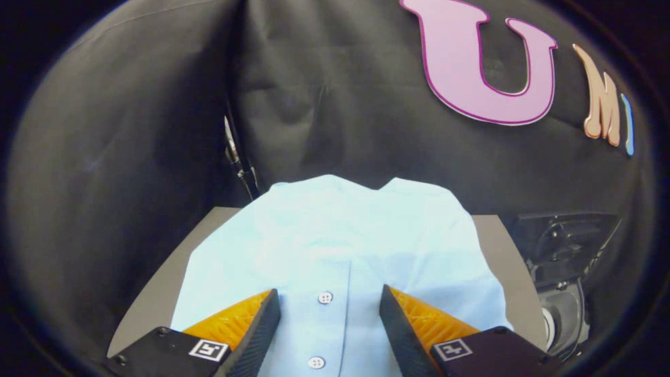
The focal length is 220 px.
The distance from the camera to pixel (418, 180) is 41.7 centimetres.
The z-distance from the camera to pixel (242, 60) is 26.8 centimetres.
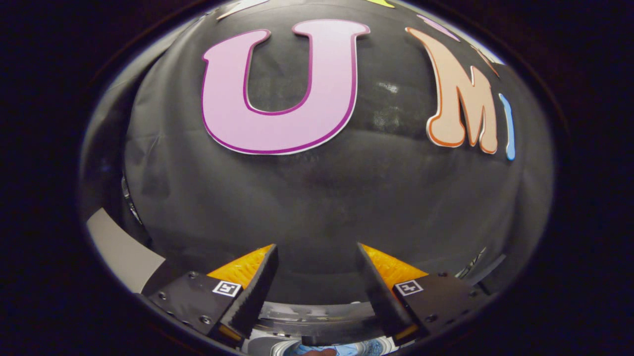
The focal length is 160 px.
The distance from the camera to pixel (450, 218) is 24.8 centimetres.
The z-distance from the camera to pixel (193, 156) is 20.8 centimetres.
